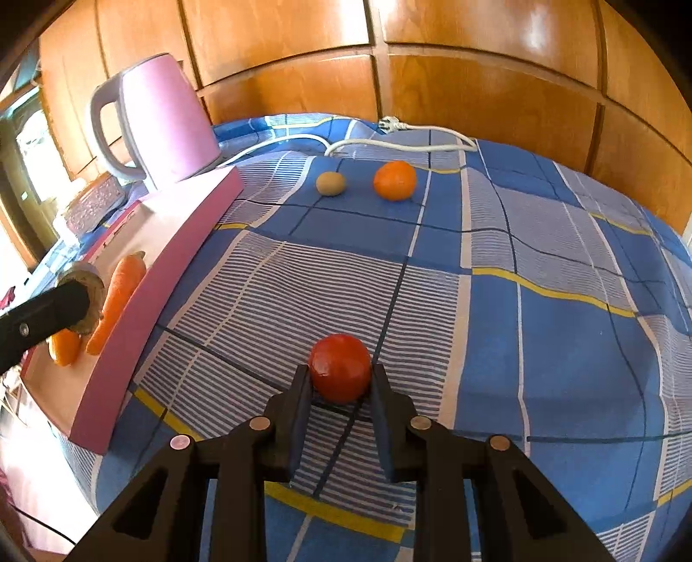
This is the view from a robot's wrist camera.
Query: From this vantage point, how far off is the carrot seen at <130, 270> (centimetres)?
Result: Approx. 16.7 centimetres.
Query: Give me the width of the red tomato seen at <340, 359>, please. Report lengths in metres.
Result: Approx. 0.026 metres.
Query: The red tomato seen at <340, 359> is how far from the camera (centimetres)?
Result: Approx. 10.9 centimetres.
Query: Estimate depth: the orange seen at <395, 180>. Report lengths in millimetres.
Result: Approx. 212 millimetres.
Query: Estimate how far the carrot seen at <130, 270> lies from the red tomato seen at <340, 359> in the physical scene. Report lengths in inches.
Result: Approx. 7.4 inches.
